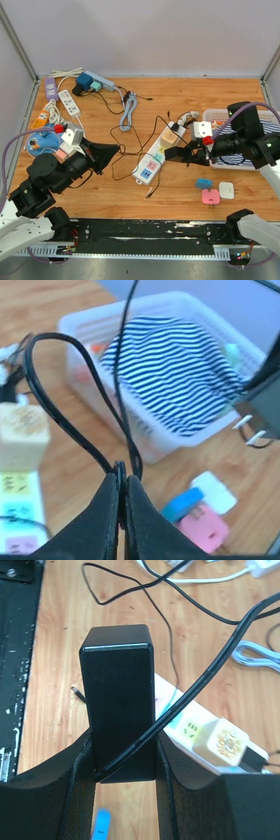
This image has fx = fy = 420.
Is the distance from the camera to the spot at (94, 298) smaller than the distance from the camera to the spot at (127, 392)?
No.
i need the depth for the spot at (88, 550)
(Unit: centimeters)
7.9 centimeters.
Estimate how far the spot at (265, 305) lies from the spot at (1, 352) in the physical scene. (Unit: centimeters)
48.9 centimeters.
What's the distance from my viewpoint to the spot at (265, 305), in centimeters?
79.8 centimeters.
Looking at this photo, what's the depth of the spot at (105, 421), in centimeters?
64.4 centimeters.
In this picture, how far from the camera is the spot at (1, 352), in centimeters?
62.5 centimeters.
Kindly provide the distance between the spot at (94, 298) and the spot at (127, 392). (Unit: centimeters)
40.7 centimeters.
i need the depth for the spot at (270, 529)
(Unit: centimeters)
63.6 centimeters.
